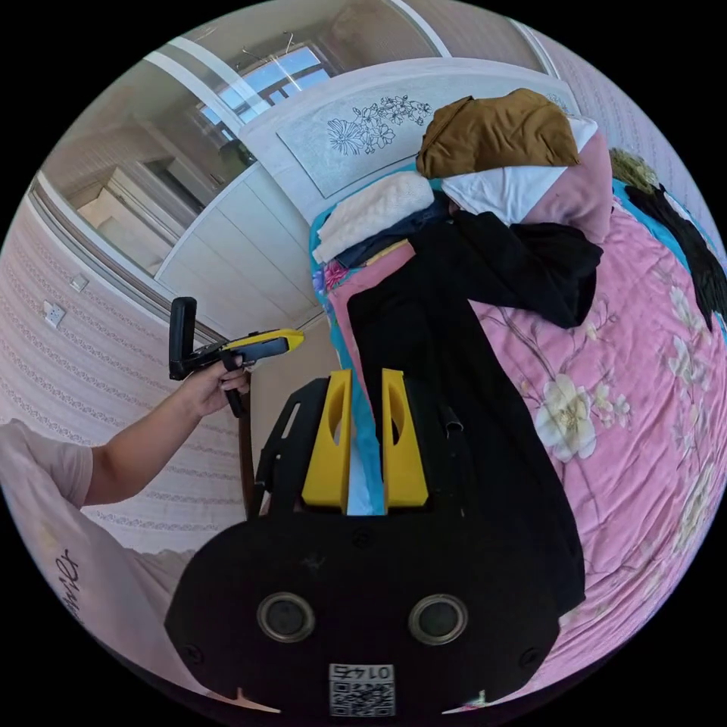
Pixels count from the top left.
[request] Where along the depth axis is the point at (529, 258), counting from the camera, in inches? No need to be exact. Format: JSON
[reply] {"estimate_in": 8}
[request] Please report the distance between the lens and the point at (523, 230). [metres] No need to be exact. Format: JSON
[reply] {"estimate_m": 0.25}
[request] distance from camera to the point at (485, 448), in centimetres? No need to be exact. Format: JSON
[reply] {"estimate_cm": 20}
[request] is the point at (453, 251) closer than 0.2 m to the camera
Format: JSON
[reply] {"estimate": false}
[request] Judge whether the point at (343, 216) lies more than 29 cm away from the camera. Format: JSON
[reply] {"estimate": true}
